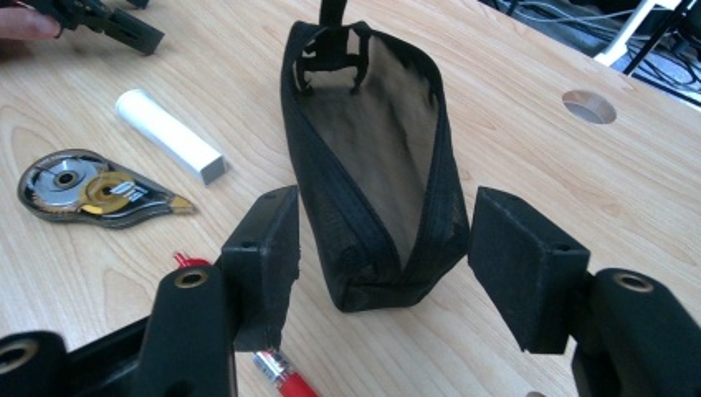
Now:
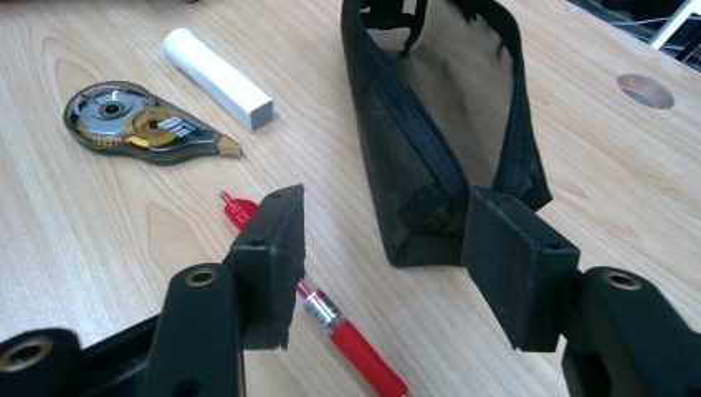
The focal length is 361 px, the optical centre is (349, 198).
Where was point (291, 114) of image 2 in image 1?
[244, 164]
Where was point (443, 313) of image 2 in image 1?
[390, 354]
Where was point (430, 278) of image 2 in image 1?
[378, 320]
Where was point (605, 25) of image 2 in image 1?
[552, 42]
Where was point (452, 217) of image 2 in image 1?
[379, 273]
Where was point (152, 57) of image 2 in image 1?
[108, 116]
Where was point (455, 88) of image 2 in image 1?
[402, 124]
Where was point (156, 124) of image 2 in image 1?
[109, 191]
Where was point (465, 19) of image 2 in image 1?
[402, 63]
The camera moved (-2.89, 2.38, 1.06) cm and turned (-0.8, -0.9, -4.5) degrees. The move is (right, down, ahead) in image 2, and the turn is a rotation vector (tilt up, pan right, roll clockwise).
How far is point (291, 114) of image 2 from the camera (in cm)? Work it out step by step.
Match in image 1: (244, 164)
Lens distortion: small
Corrected for the turn = (244, 164) rotated by (0.8, 0.9, 4.5) degrees = (253, 151)
Parallax in x = 253 - 291 = -38 px
Pixels from centre = 253 - 349 = -96 px
Depth = (focal length × move right - pixels from centre × move ahead) / parallax = (361 × (-2.89) - (-96) × 1.06) / (-38) = (-1043.29 - (-101.76)) / (-38) = -941.53 / (-38) = 24.8 cm
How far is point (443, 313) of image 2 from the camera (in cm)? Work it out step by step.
Match in image 1: (390, 354)
Lens distortion: small
Corrected for the turn = (390, 354) rotated by (0.8, 0.9, 4.5) degrees = (383, 351)
Parallax in x = 383 - 443 = -60 px
Pixels from centre = 383 - 349 = 34 px
Depth = (focal length × move right - pixels from centre × move ahead) / parallax = (361 × (-2.89) - 34 × 1.06) / (-60) = (-1043.29 - 36.04) / (-60) = -1079.33 / (-60) = 18.0 cm
